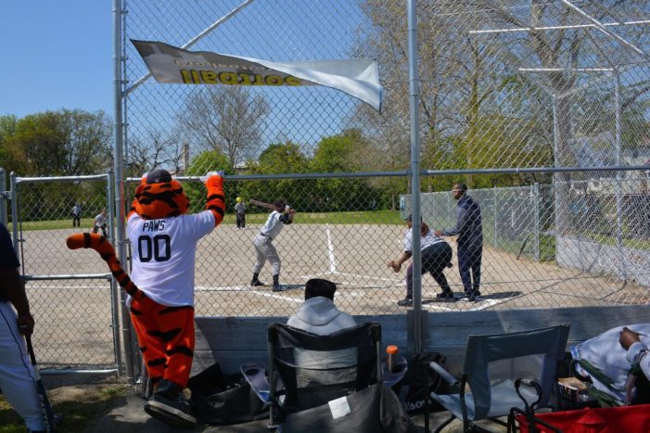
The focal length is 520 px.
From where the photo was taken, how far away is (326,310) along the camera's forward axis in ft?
12.2

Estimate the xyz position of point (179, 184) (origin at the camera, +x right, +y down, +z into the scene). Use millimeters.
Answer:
(-1191, -258, 4273)

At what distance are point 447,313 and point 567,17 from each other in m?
3.58

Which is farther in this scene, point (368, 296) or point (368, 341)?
point (368, 296)

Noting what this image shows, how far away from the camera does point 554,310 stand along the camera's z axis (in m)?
4.63

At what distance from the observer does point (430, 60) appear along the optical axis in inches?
187

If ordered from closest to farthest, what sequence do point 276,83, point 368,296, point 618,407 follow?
point 618,407 → point 276,83 → point 368,296

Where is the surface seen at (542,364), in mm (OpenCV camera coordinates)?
(1402, 955, 3363)

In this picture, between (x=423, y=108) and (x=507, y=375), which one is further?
(x=423, y=108)

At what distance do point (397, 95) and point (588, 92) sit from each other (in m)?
3.44

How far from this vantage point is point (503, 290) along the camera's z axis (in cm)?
928

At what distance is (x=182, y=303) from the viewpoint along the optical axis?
4035mm

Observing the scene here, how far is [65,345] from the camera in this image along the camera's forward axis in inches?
243

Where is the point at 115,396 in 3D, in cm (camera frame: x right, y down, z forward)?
(-181, 156, 452)

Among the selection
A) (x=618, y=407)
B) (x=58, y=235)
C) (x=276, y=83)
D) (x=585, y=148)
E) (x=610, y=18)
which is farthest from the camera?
(x=58, y=235)

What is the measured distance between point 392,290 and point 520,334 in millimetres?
6414

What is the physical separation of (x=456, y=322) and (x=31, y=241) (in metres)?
22.2

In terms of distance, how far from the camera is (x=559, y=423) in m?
3.15

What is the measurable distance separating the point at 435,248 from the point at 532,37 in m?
3.57

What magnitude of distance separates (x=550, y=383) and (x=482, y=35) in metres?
3.22

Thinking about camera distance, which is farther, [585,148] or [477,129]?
[585,148]

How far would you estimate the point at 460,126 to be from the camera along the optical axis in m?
4.82

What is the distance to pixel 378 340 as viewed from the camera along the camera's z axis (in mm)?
3340
